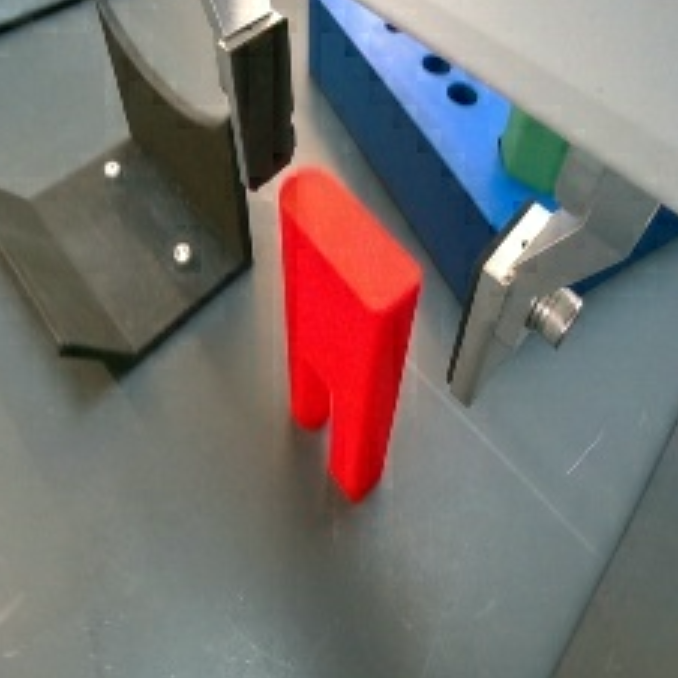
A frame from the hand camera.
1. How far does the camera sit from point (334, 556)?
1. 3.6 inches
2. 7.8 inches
2. 7.8 inches
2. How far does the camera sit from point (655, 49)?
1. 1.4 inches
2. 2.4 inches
2. 2.4 inches
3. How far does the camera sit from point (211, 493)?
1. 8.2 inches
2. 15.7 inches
1. 8.2 inches
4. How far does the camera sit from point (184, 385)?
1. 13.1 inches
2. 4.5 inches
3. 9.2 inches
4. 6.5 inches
3. 9.2 inches
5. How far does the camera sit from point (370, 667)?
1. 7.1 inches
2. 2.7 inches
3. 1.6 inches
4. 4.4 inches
1. 7.1 inches
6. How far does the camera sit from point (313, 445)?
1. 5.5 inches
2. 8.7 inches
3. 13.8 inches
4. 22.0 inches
2. 8.7 inches
